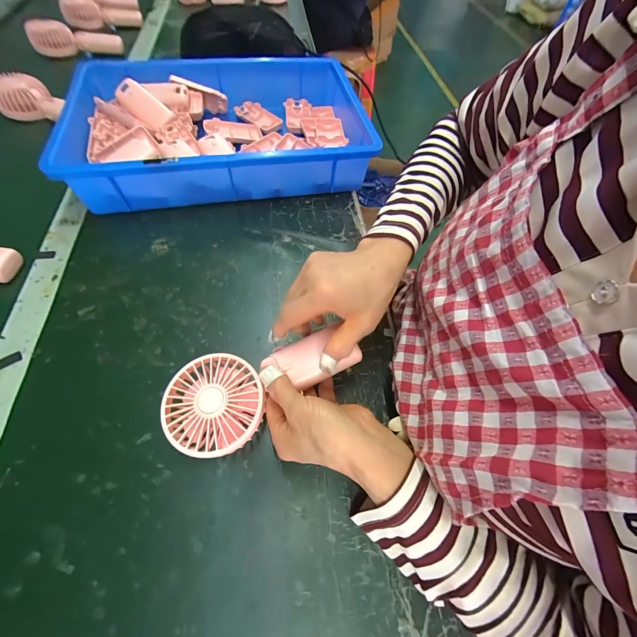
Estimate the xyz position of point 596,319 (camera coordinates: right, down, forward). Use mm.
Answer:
(139, 0, 143)

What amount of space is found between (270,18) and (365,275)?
72.5cm

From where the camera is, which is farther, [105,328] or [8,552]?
[105,328]

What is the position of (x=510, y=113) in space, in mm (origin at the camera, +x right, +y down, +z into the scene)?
(160, -171, 240)

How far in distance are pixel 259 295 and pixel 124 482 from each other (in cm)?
22.8

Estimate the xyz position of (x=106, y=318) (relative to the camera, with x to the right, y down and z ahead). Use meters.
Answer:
(-0.247, 0.000, 0.334)

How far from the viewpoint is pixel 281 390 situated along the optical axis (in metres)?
0.24

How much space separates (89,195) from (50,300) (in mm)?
147

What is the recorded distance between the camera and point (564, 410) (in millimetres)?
143

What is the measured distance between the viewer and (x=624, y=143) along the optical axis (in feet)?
0.47

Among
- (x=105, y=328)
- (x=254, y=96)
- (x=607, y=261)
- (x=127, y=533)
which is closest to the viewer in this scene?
(x=607, y=261)

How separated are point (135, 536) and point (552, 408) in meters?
0.32

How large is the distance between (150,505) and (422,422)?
0.795ft

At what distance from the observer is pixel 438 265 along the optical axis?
0.798 feet

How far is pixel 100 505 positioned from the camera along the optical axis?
0.806 ft

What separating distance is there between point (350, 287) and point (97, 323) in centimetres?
30.0

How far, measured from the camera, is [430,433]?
20.6cm

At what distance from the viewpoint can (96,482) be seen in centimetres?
25.5

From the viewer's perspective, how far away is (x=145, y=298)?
34.9cm

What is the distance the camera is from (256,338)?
1.098ft

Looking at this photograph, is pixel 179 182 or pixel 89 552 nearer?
pixel 89 552

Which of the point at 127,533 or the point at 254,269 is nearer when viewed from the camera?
the point at 127,533

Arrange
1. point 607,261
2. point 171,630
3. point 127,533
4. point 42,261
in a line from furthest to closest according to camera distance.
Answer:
point 42,261
point 127,533
point 171,630
point 607,261
